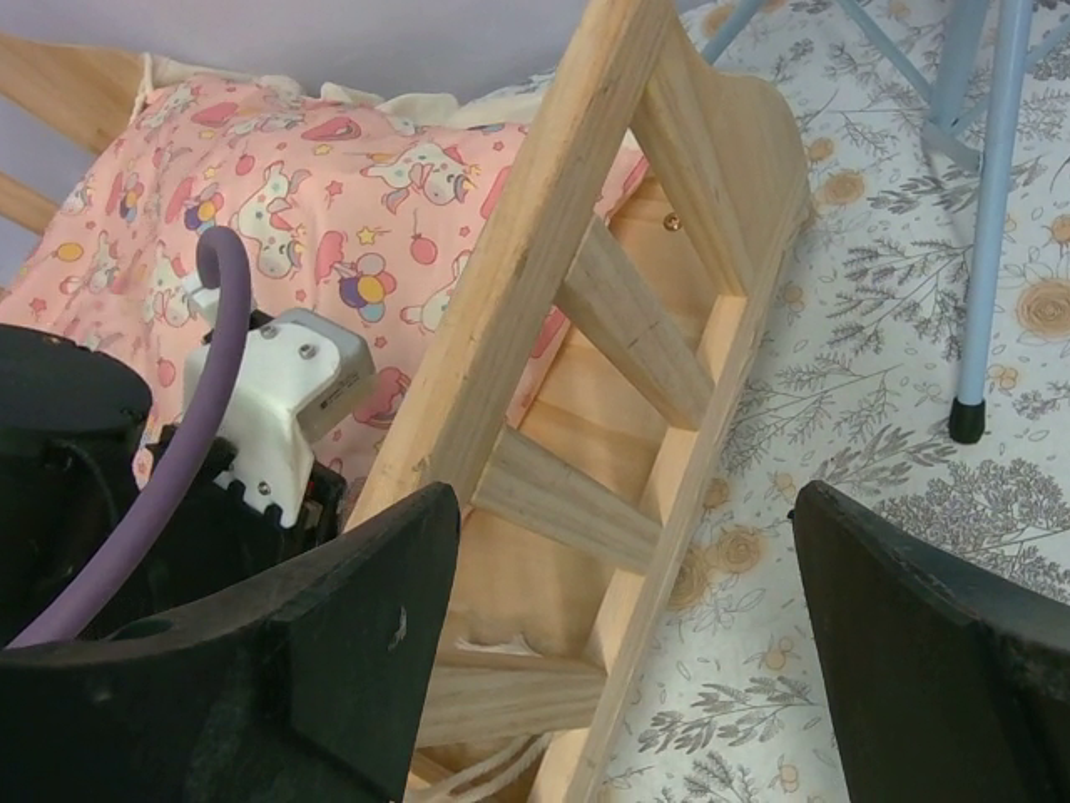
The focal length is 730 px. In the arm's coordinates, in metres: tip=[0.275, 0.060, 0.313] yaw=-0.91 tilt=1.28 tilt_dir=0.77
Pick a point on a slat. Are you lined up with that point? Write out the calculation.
Slat: pixel (609, 305)
Spot straight below the gripper: (814, 627)
Offset right in the image ≈ -0.029 m
Offset up in the image ≈ 0.086 m
Image right, in the arm's axes = (cos(yaw), sin(yaw)) = (cos(-0.91), sin(-0.91)) = (0.614, -0.790)
Image up, in the arm's axes = (-sin(yaw), cos(yaw)) = (0.790, 0.614)
Move = offset right · image right + offset up · image up = -0.029 · (0.614, -0.790) + 0.086 · (0.790, 0.614) = (0.050, 0.076) m
New position = tip + move = (0.275, 0.060) + (0.050, 0.076) = (0.325, 0.136) m
Length of the move = √(0.050² + 0.076²) = 0.091 m
Lined up (within 0.02 m)? 0.091 ≥ 0.02, so no
